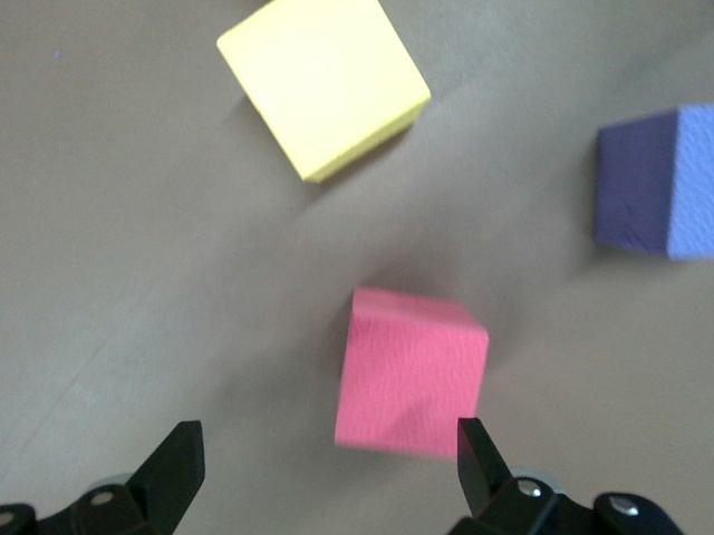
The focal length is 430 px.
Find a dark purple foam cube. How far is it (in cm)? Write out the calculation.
Location: (655, 166)
Edges: (654, 116), (654, 253)
Span in the image = 253 - 116 = 137 px
Actual span ≈ 5.7 cm
Depth = focal length × actual span / span in the image = 430 × 5.7 / 137 = 17.9 cm
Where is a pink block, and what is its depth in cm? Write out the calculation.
Location: (415, 359)
Edges: (343, 364), (480, 384)
Span in the image = √((480 - 343)² + (384 - 364)²) = 138 px
Actual span ≈ 6.1 cm
Depth = focal length × actual span / span in the image = 430 × 6.1 / 138 = 19.0 cm
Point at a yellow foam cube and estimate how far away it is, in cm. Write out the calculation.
Location: (326, 69)
Edges: (261, 113), (393, 30)
Span in the image = √((393 - 261)² + (113 - 30)²) = 156 px
Actual span ≈ 6.0 cm
Depth = focal length × actual span / span in the image = 430 × 6.0 / 156 = 16.5 cm
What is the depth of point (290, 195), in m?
0.230
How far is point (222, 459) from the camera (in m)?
0.258
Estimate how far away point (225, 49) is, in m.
0.167
